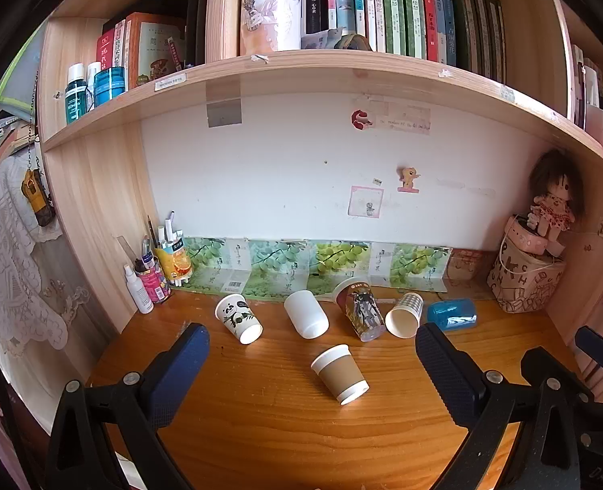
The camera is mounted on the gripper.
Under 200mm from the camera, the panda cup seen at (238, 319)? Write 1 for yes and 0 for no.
0
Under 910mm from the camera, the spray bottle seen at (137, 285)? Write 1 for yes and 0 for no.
1
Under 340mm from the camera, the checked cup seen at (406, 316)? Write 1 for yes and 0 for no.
0
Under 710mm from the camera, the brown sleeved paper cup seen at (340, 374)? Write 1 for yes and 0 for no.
1
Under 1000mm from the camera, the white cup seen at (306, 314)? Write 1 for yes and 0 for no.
1
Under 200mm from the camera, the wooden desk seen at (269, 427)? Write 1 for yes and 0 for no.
0
